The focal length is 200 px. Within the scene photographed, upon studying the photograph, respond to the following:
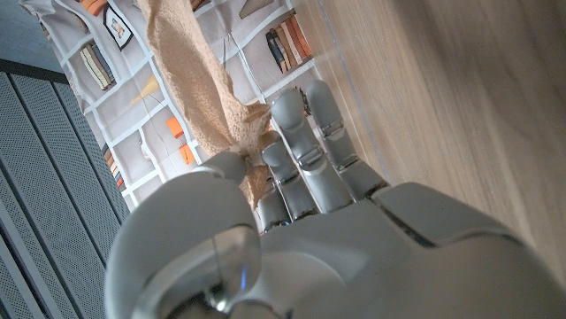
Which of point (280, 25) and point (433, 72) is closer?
point (433, 72)

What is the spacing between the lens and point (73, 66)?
2.463 ft

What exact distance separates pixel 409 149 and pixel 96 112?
1024mm

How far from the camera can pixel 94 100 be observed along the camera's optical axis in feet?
2.49

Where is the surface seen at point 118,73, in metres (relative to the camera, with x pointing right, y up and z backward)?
(-0.594, 0.312, -0.731)

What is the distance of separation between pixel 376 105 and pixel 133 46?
83.9 cm

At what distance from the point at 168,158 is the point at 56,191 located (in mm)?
982

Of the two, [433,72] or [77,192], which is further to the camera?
[77,192]

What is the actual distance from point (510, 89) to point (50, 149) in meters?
1.84

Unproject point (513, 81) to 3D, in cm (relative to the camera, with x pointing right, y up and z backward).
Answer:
(12.3, 4.0, -10.4)

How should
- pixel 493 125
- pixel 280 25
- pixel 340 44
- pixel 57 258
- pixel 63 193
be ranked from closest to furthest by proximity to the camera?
pixel 493 125 < pixel 340 44 < pixel 280 25 < pixel 57 258 < pixel 63 193

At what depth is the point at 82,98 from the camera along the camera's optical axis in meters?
0.76

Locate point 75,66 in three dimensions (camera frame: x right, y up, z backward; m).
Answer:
(-0.773, 0.345, -0.750)

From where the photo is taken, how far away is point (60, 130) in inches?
49.64

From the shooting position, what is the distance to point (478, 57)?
116 millimetres

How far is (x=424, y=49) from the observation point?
6.14 inches

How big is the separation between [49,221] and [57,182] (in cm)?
21.2

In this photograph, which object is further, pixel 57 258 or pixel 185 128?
pixel 57 258

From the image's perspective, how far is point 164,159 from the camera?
2.384 feet

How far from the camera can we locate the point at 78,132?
134.8 cm

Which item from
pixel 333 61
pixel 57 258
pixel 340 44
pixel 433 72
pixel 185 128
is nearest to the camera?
pixel 433 72

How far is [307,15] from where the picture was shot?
0.47m

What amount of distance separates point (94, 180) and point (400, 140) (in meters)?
1.76
